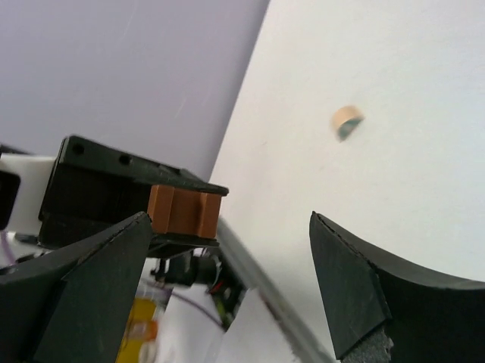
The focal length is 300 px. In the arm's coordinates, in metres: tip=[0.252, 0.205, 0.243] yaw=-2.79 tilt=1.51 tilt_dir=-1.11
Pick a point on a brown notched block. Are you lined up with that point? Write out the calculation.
Brown notched block: at (177, 211)
Going straight down, the gripper lands at: (470, 279)
Error right in the image ≈ -0.054 m
Error up in the image ≈ 0.025 m
Image right, in the arm's axes = (cos(yaw), sin(yaw)) = (cos(-2.79), sin(-2.79)) = (-0.939, -0.344)
Image up, in the arm's axes = (-sin(yaw), cos(yaw)) = (0.344, -0.939)
Move = error right * image right + error up * image up = -0.054 * (-0.939, -0.344) + 0.025 * (0.344, -0.939) = (0.059, -0.005) m
Goal = tip + move = (0.252, 0.205) + (0.059, -0.005) = (0.311, 0.200) m
Length of the move = sqrt(0.059^2 + (-0.005)^2) = 0.059 m
Lined up (within 0.02 m)? 0.059 >= 0.02, so no
